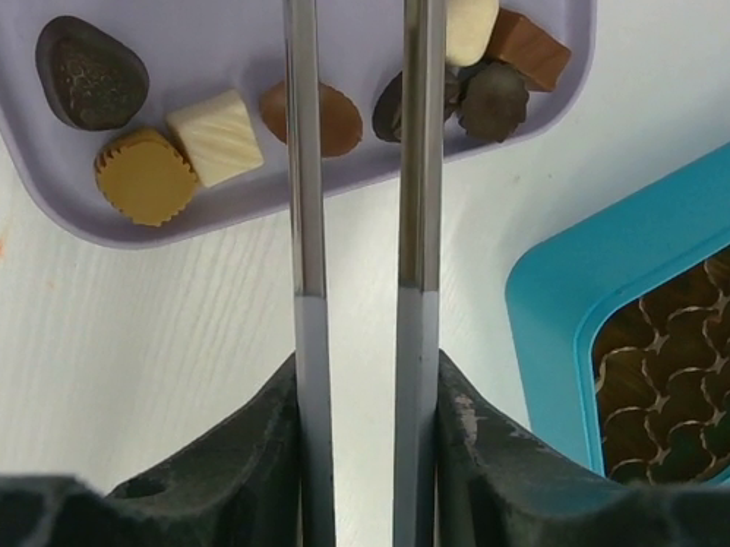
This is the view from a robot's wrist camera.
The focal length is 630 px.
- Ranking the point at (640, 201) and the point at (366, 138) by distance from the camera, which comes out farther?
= point at (640, 201)
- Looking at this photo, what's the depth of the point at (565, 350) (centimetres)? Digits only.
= 27.8
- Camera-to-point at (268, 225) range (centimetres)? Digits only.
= 24.8
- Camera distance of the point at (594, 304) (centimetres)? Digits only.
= 26.7
